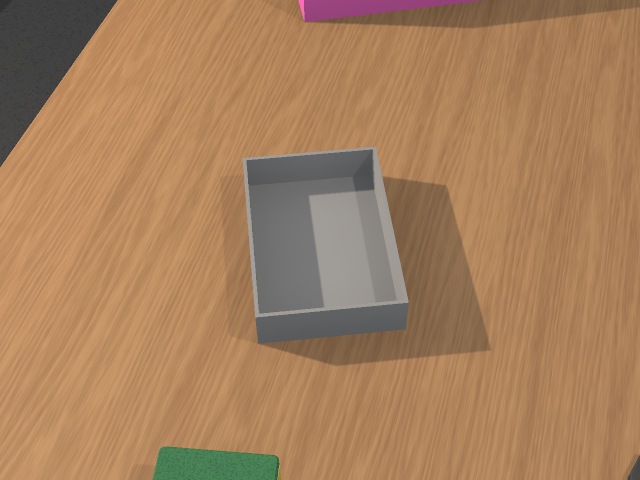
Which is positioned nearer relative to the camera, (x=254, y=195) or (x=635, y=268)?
(x=635, y=268)

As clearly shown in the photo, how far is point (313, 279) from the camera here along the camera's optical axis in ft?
1.983

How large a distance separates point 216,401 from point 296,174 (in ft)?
0.602

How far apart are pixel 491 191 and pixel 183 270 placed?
225mm

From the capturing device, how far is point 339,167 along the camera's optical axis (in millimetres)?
654

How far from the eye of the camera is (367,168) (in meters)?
0.658

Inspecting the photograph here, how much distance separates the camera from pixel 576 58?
2.458 feet

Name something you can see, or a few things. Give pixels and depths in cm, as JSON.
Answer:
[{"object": "tray", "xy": [322, 246], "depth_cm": 62.2}]

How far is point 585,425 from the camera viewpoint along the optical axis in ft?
1.765

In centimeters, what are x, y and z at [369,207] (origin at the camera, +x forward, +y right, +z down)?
(64.4, 3.5, -2.3)

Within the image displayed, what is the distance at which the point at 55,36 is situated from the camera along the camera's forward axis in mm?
2281

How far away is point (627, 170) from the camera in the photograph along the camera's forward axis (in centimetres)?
66.9

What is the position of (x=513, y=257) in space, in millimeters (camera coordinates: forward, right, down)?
(618, 131, 12)

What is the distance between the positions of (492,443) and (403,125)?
10.58 inches

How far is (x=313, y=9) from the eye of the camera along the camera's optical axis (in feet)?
2.541

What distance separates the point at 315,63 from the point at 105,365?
1.030 feet

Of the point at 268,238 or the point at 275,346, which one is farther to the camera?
the point at 268,238

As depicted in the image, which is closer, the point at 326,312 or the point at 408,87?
the point at 326,312
